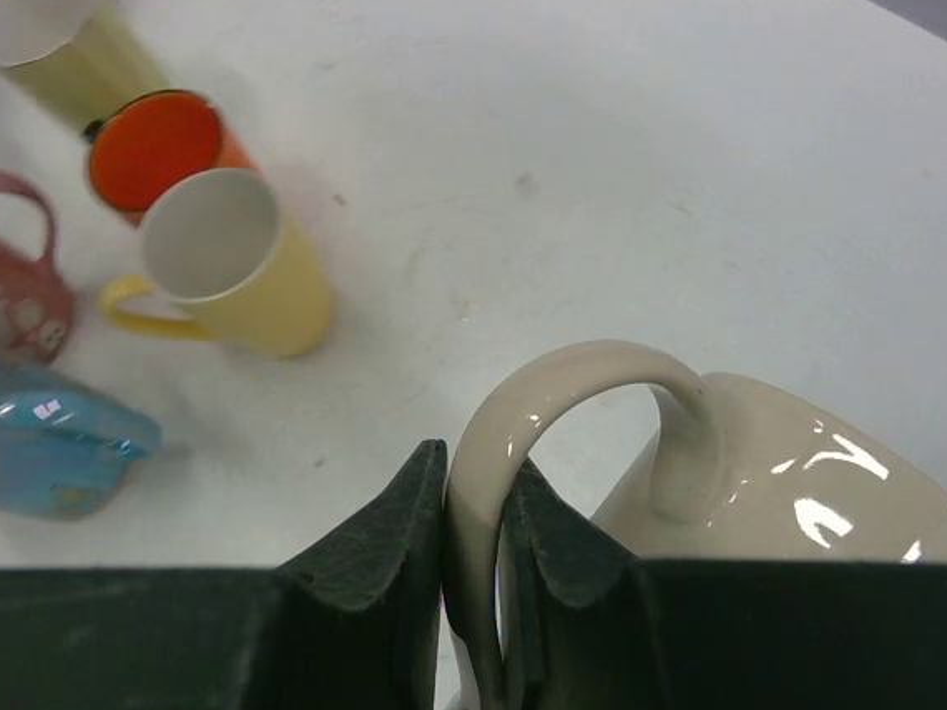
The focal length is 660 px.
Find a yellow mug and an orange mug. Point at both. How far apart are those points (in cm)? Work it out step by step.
Yellow mug: at (225, 255), depth ~ 38.6 cm
Orange mug: at (168, 135), depth ~ 42.0 cm
Offset in the image plane ~ 9.8 cm
Depth offset = 42.0 - 38.6 = 3.4 cm
Distance = sqrt(offset in the image plane**2 + depth offset**2) = sqrt(9.8**2 + 3.4**2) = 10.4 cm
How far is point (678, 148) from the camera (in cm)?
42.5
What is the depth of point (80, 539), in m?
0.396
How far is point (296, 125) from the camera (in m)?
0.482
